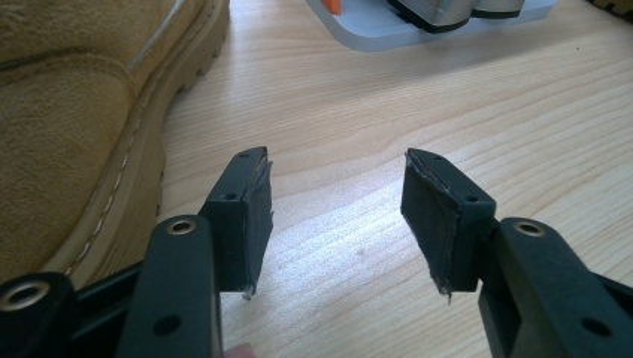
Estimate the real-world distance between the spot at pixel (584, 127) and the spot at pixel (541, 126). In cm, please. roughly 3.6 centimeters
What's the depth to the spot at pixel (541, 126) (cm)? Roughly 22.3 centimeters.
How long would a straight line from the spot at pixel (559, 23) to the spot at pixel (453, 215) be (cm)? Roughly 34.4 centimeters.
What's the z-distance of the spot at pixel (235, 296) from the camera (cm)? About 13.4 centimeters from the camera.
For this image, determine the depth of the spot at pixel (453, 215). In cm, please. Approximately 7.9 centimeters.
